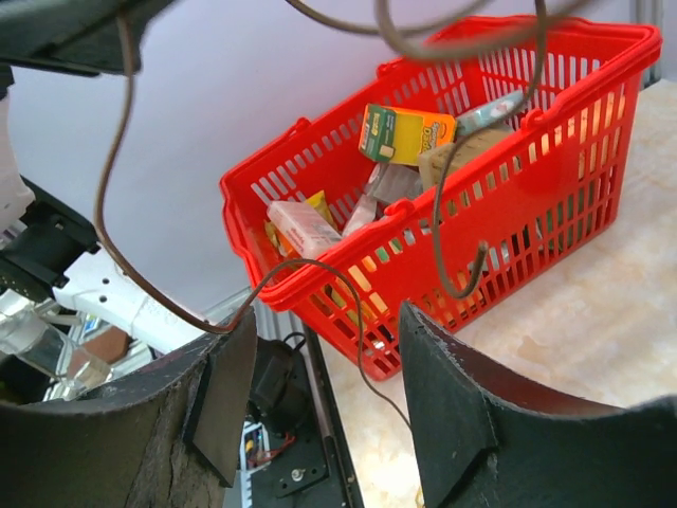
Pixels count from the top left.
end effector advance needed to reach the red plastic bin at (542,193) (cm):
25.4
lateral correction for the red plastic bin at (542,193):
right
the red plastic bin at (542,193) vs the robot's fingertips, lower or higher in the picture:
higher
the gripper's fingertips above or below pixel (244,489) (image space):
above
